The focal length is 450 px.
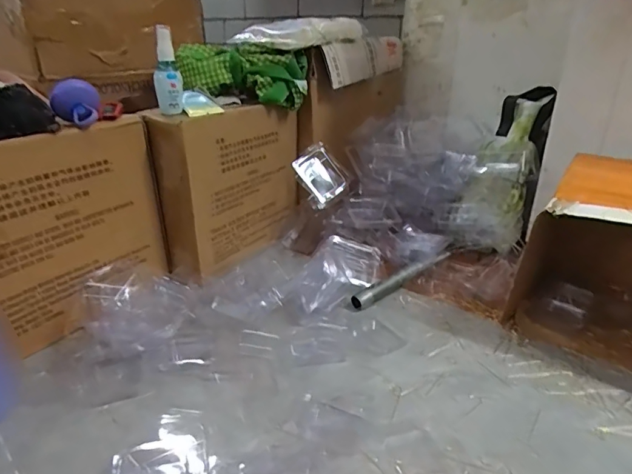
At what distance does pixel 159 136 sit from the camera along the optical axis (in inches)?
26.35

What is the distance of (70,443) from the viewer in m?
0.471

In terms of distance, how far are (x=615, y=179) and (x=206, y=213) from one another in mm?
608

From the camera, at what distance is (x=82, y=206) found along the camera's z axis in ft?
2.012

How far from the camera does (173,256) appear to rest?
2.478 feet

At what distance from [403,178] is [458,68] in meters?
0.317

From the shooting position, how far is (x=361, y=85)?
0.916m

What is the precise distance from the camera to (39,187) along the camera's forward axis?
56.0 cm

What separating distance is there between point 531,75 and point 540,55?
0.038m

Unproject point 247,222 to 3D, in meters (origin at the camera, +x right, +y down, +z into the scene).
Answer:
(-0.125, -0.027, 0.817)

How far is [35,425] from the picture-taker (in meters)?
0.486

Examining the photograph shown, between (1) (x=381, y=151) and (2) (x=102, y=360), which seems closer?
(2) (x=102, y=360)

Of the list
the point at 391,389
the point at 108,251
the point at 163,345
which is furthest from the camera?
the point at 108,251

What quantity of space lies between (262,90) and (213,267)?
1.036 feet

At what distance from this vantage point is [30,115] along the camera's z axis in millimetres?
546

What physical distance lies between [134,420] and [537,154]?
2.615 feet

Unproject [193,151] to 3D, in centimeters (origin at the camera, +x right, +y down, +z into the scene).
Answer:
(-18.1, -12.6, 66.0)

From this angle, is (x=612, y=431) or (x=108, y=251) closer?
(x=612, y=431)

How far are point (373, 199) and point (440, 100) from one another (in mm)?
354

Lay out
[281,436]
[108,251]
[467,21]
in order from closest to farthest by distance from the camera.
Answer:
[281,436], [108,251], [467,21]

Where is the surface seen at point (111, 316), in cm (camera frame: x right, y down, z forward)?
(-27.4, 10.6, 59.6)

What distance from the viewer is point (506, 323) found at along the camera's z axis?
655 millimetres

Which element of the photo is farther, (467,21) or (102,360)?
(467,21)
